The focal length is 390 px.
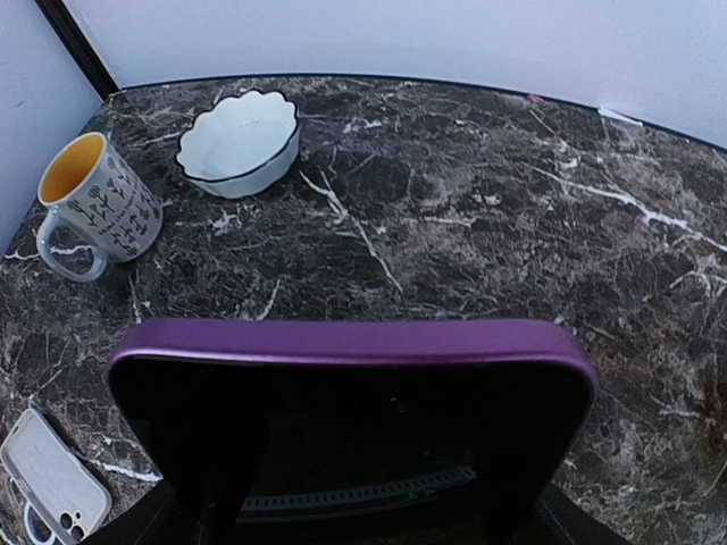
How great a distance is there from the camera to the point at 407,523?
69 millimetres

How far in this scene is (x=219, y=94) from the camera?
488mm

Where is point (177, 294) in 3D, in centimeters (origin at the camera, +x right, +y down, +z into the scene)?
(-16.7, 2.0, 34.7)

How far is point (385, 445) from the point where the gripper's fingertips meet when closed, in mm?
44

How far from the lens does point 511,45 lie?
1.246 feet

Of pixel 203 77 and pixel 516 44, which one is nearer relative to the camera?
pixel 516 44

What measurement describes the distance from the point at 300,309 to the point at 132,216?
19.1 cm

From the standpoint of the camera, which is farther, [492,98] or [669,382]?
[492,98]

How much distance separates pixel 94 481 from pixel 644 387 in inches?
18.80

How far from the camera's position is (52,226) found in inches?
10.92

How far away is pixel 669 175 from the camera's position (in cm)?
33.0

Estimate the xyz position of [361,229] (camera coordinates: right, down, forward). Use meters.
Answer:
(0.008, -0.039, 0.349)

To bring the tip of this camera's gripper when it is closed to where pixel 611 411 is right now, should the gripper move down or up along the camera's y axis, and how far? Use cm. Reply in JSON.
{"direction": "down", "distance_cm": 5.5}

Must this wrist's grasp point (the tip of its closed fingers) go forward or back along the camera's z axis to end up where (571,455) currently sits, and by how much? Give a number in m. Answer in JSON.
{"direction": "forward", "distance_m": 0.142}

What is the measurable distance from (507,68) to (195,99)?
1.395ft

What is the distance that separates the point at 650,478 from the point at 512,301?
19.1 centimetres

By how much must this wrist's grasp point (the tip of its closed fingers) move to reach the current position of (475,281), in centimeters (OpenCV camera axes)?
(10.1, -4.6, 21.8)

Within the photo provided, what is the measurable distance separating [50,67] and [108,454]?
0.635 meters

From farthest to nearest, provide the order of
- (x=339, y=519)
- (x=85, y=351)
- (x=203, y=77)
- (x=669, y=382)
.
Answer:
(x=203, y=77) → (x=85, y=351) → (x=669, y=382) → (x=339, y=519)

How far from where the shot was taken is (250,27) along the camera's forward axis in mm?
448

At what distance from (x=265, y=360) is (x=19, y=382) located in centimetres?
48.4

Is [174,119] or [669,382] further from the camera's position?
[174,119]

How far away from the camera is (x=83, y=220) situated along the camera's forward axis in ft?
0.968

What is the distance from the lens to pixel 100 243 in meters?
0.329

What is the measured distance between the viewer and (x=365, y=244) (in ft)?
1.120

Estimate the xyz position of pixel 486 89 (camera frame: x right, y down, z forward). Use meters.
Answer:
(0.164, -0.226, 0.422)

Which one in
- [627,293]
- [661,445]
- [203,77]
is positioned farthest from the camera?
[203,77]
